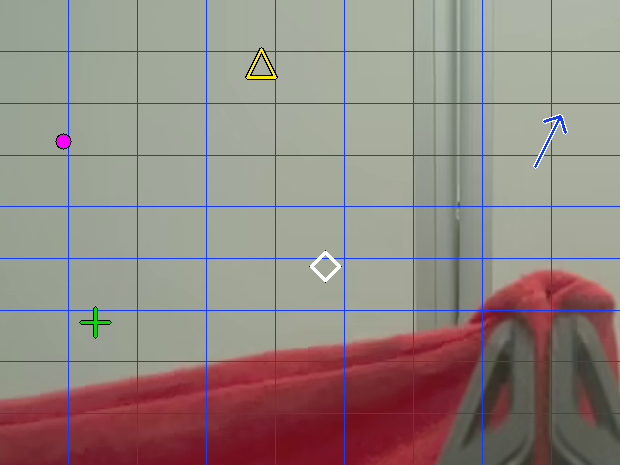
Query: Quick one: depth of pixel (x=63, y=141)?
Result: It's about 816 millimetres away.
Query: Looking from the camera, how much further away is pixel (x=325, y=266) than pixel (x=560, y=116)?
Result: Around 107 millimetres deeper.
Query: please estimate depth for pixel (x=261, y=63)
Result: Estimated at 708 millimetres.
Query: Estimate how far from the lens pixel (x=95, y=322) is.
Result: Roughly 791 millimetres from the viewpoint.
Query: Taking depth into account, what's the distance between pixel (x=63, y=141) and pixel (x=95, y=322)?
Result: ~189 millimetres
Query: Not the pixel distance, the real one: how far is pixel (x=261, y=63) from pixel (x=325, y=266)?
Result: I'd say 203 millimetres.
